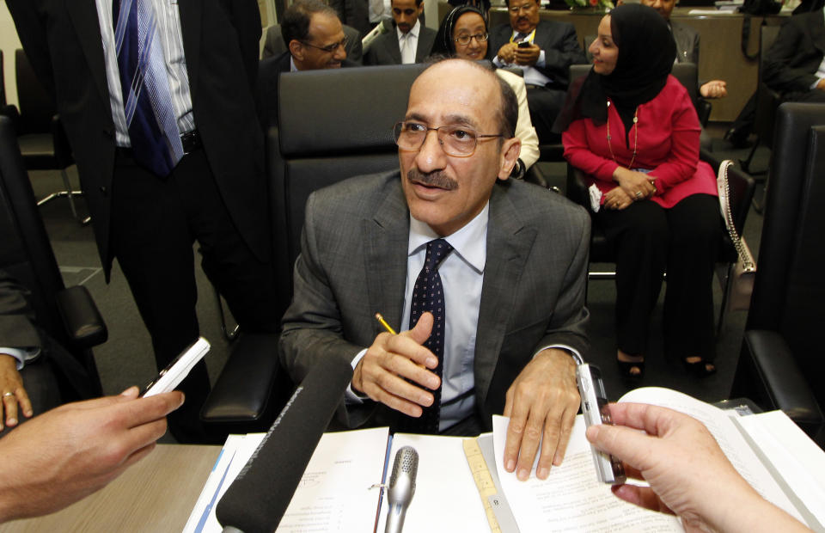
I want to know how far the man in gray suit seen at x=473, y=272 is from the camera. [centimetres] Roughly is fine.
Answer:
Roughly 101 centimetres.
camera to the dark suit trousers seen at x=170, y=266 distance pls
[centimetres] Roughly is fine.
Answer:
Approximately 138 centimetres.
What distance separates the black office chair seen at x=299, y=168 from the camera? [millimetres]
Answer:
I'd estimate 1155 millimetres.
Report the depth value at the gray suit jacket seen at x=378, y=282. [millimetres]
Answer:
Somewhere near 1001 millimetres.
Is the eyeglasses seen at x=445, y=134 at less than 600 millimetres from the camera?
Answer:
No.
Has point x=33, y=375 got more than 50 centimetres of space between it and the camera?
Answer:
Yes.
